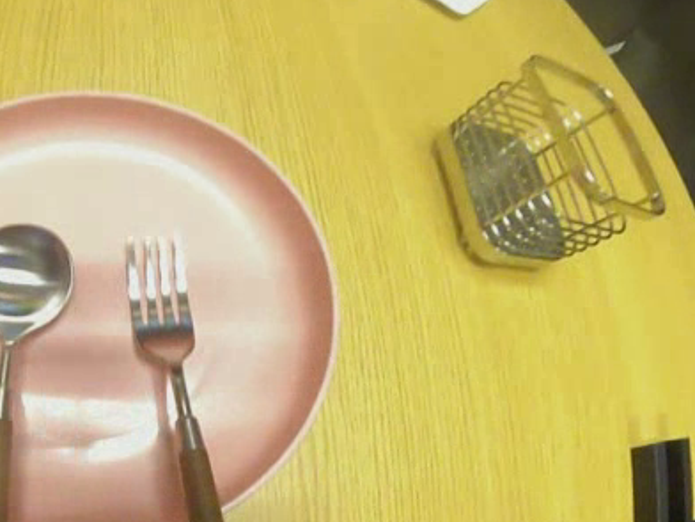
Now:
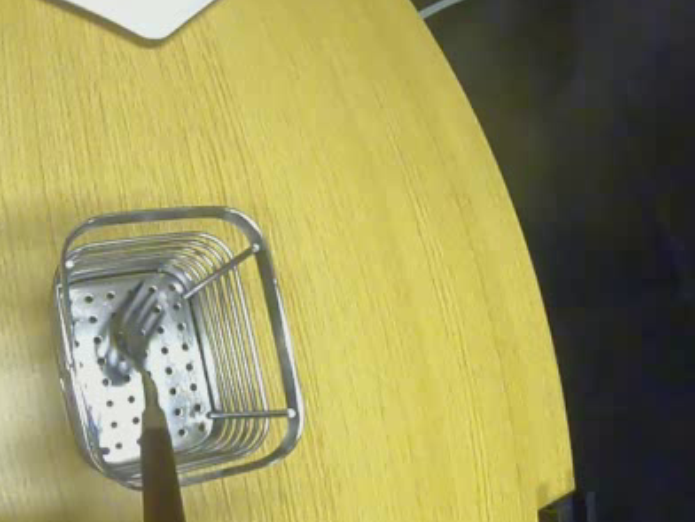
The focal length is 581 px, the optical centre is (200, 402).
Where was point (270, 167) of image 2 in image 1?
hidden
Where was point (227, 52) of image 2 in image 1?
[501, 38]
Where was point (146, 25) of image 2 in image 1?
[452, 3]
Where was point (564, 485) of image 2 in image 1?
out of view
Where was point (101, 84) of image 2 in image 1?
[431, 31]
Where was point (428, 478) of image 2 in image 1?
[668, 360]
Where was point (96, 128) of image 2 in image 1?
[437, 55]
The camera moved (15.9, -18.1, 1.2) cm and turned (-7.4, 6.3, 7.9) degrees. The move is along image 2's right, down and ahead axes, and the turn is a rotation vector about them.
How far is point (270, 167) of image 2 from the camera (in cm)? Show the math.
Same point in image 1: hidden, so can't triangulate
Estimated depth ≈ 33.4 cm
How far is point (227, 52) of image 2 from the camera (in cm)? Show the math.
Same point in image 1: (501, 38)
Lens distortion: too large to triangulate
Estimated depth ≈ 33.6 cm
